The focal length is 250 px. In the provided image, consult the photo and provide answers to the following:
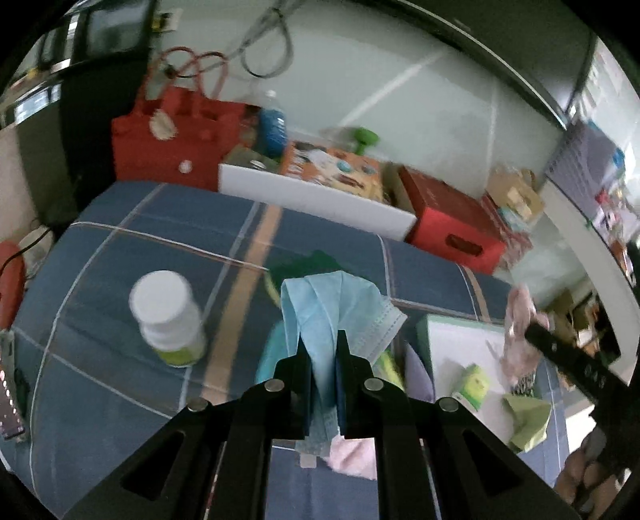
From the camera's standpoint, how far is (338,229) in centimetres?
43.7

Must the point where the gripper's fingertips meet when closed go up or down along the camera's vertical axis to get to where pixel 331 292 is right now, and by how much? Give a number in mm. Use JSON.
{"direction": "up", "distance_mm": 26}

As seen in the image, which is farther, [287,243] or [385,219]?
[385,219]

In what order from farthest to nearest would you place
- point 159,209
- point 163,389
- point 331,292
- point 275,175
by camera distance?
point 275,175, point 159,209, point 163,389, point 331,292

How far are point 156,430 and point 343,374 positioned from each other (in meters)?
0.22

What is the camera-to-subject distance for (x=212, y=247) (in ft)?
1.07

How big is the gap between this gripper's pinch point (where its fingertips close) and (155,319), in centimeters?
12.2

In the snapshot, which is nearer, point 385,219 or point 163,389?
point 163,389

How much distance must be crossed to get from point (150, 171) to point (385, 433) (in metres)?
0.59

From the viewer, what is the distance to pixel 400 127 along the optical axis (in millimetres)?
603

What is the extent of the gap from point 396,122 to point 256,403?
2.489ft

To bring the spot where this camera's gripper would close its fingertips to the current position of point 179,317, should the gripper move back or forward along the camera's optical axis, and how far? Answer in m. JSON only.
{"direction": "forward", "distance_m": 0.032}

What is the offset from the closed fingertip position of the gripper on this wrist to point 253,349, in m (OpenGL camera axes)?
(-0.073, -0.047, -0.127)

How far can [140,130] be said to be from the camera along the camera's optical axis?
34.1 cm

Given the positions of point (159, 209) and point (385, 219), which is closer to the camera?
point (159, 209)

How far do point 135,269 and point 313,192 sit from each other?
0.33 meters

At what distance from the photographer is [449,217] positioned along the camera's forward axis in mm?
534

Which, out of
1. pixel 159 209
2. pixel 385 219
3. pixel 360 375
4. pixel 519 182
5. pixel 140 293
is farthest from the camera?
pixel 519 182

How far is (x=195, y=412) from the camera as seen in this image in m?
0.06

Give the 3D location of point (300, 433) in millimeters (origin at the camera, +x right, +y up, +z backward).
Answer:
(-6, -47, -63)

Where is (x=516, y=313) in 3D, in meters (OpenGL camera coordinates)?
(0.165, -0.031, -0.155)

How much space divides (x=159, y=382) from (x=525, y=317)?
353 mm

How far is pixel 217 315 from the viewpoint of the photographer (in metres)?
0.27

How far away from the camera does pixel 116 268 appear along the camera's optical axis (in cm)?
25.0

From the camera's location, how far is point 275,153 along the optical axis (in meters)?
0.62

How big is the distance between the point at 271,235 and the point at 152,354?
0.804ft

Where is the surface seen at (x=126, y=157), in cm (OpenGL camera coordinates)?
(-42.9, 26.4, -37.3)
